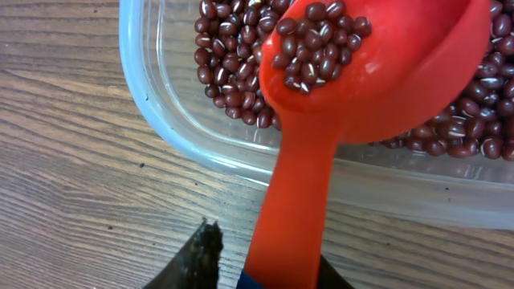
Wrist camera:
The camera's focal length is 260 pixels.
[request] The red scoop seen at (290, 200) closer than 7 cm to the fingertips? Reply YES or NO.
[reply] YES.
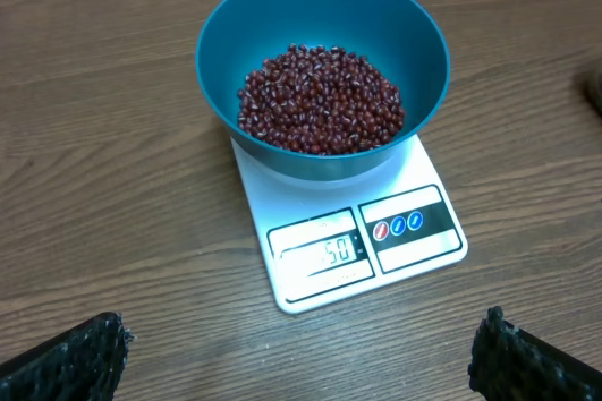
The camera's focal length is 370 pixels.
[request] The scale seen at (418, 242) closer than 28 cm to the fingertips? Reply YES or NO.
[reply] YES.
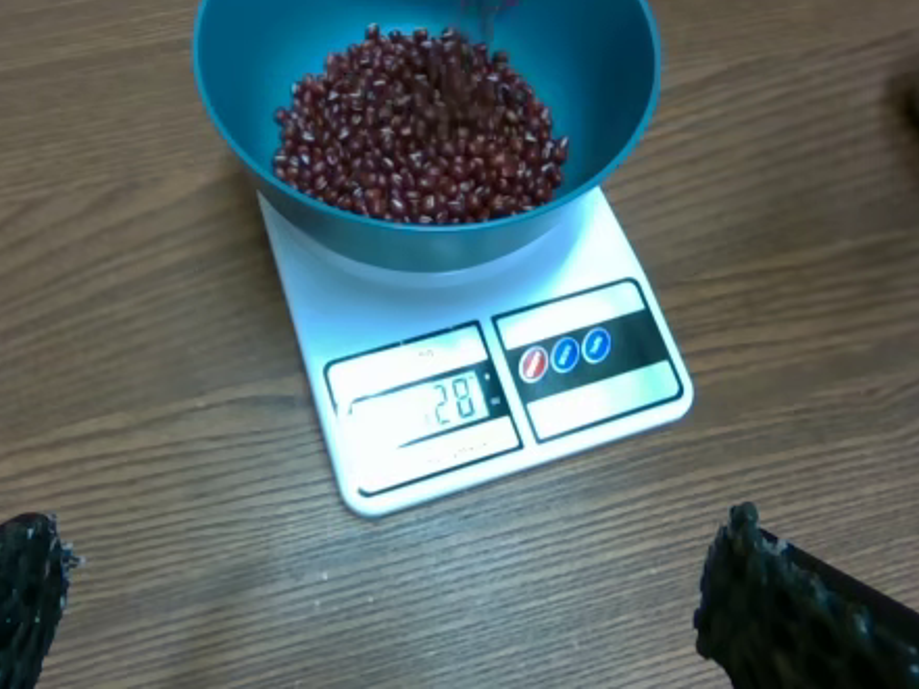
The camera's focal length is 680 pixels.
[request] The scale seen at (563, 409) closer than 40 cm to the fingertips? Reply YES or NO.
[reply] YES.
